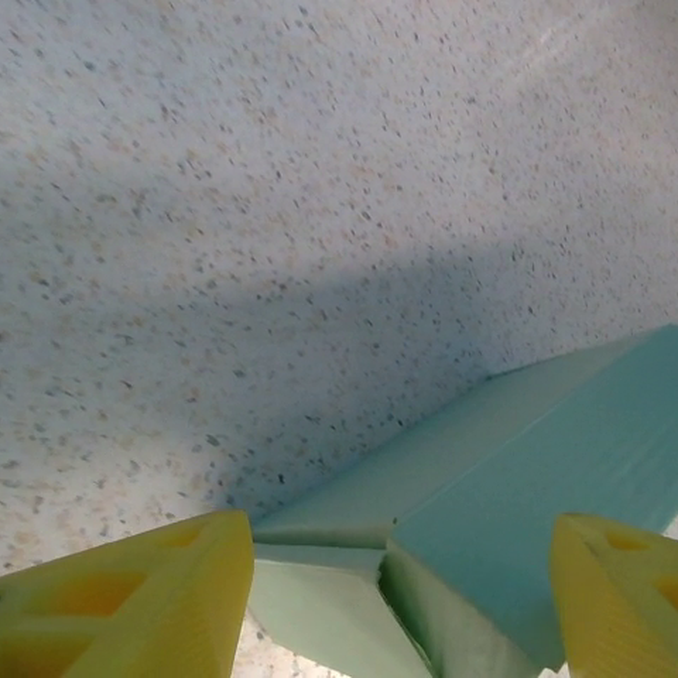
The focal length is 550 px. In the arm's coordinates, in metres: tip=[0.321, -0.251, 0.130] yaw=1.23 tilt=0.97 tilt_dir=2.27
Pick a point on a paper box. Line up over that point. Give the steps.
Paper box: pixel (578, 439)
Spot straight below the gripper: (192, 528)
Error right in the image ≈ 0.062 m
Error up in the image ≈ 0.023 m
Image right, in the arm's axes = (cos(yaw), sin(yaw)) = (cos(1.23), sin(1.23)) = (0.334, 0.942)
Image up, in the arm's axes = (-sin(yaw), cos(yaw)) = (-0.942, 0.334)
Move = error right × image right + error up × image up = 0.062 × (0.334, 0.942) + 0.023 × (-0.942, 0.334) = (-0.001, 0.066) m
New position = tip + move = (0.321, -0.251) + (-0.001, 0.066) = (0.320, -0.185) m
Length of the move = √((-0.001)² + 0.066²) = 0.066 m
Already lined up (within 0.02 m)? 0.066 ≥ 0.02, so no
